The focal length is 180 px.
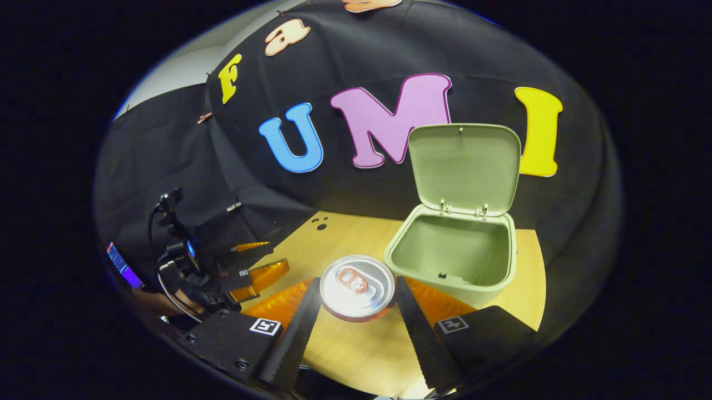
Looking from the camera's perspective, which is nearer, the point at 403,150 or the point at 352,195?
the point at 403,150

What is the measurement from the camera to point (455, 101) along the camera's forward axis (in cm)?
30.5

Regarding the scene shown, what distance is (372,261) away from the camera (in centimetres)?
13.4

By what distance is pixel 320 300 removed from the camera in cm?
12.4

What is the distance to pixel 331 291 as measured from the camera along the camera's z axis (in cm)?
12.1

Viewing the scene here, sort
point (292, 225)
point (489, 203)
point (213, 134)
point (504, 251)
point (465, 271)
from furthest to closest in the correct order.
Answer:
point (292, 225)
point (213, 134)
point (465, 271)
point (489, 203)
point (504, 251)

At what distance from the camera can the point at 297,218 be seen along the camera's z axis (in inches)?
42.41

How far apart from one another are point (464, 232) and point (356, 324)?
0.372 metres

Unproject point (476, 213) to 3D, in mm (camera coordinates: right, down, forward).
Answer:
(221, 12, 281)

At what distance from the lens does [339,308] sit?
0.112 metres

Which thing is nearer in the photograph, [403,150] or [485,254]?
[485,254]

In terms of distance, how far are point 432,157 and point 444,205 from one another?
0.115m

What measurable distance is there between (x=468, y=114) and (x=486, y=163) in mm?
205

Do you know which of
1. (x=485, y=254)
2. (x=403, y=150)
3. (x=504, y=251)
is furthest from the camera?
(x=403, y=150)

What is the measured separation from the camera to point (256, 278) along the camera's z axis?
207 millimetres

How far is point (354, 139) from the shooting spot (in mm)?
521

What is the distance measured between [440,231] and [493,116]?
1.146ft

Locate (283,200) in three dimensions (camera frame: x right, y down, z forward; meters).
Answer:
(-0.437, -0.046, 1.013)

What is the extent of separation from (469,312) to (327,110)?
59.8 cm

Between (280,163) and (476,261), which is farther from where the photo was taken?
(280,163)

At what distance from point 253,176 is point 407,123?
87.4 centimetres

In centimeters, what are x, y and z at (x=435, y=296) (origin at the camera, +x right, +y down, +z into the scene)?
(5.4, 7.0, 10.1)

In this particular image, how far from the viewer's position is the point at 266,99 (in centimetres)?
50.6
